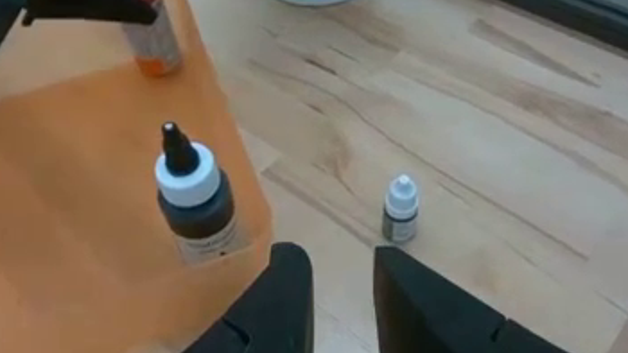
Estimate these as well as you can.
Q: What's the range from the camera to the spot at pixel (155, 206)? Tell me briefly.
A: In camera coordinates, the spot at pixel (155, 206) has a depth of 0.371 meters.
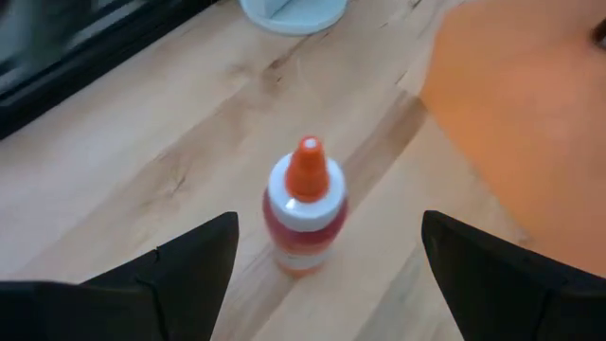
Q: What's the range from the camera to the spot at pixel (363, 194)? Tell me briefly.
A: In camera coordinates, the spot at pixel (363, 194) has a depth of 0.209 meters.
